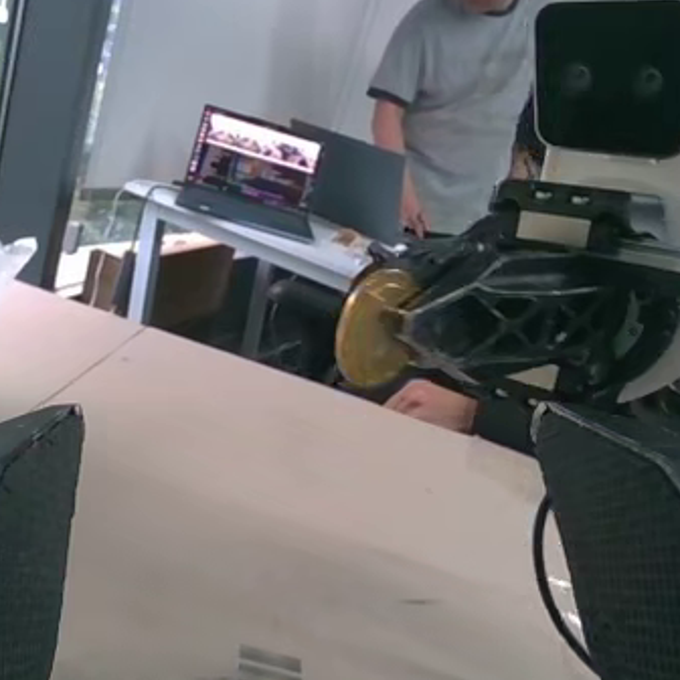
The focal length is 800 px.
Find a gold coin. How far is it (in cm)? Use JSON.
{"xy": [373, 357], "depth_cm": 15.5}
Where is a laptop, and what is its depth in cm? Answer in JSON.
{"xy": [251, 171], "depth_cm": 166.9}
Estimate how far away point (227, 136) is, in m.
1.66
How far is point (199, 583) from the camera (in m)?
0.41
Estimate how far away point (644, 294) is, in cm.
19.8
